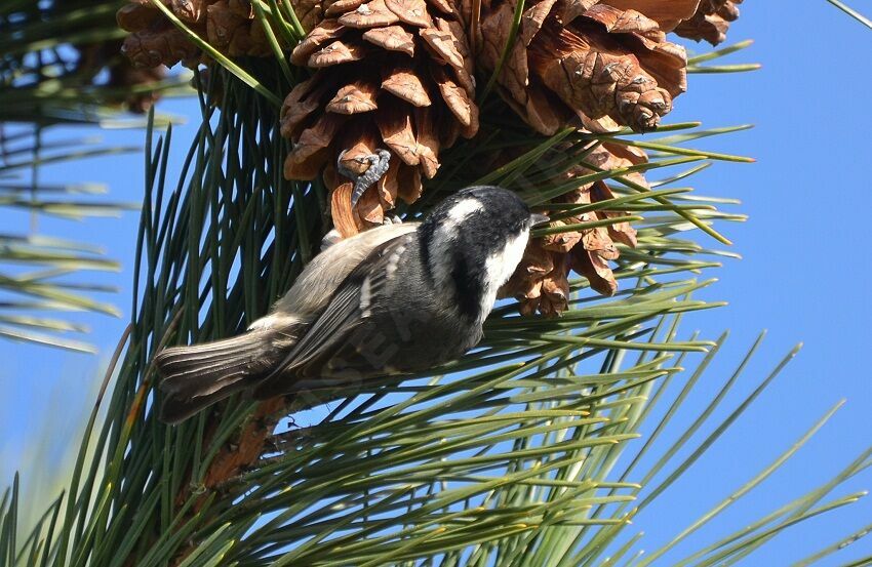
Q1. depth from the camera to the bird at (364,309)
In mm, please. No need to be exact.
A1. 437

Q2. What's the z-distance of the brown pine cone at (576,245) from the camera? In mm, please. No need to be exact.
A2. 391

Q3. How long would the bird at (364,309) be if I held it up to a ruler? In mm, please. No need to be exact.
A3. 108

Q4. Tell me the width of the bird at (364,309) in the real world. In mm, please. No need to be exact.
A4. 36

